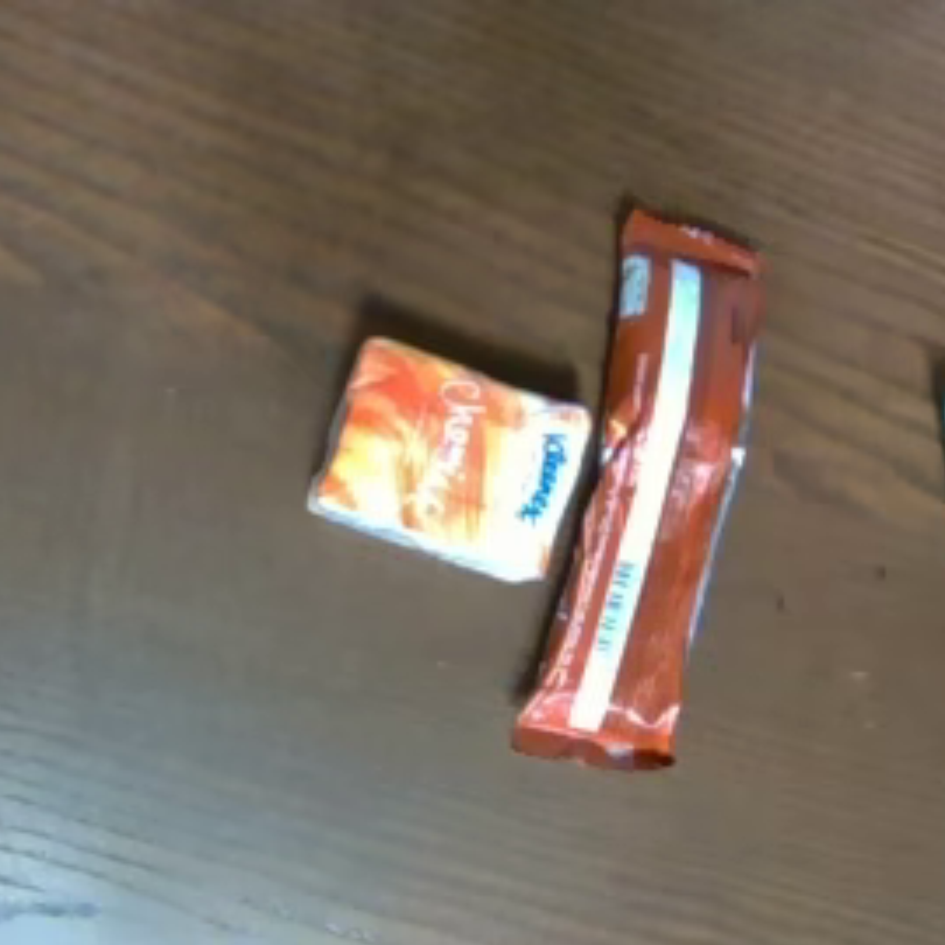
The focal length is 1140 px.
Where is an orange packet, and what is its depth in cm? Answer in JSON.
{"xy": [603, 705], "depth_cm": 34.9}
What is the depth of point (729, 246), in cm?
36.4
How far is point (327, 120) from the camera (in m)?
0.35
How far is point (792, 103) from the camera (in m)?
0.37
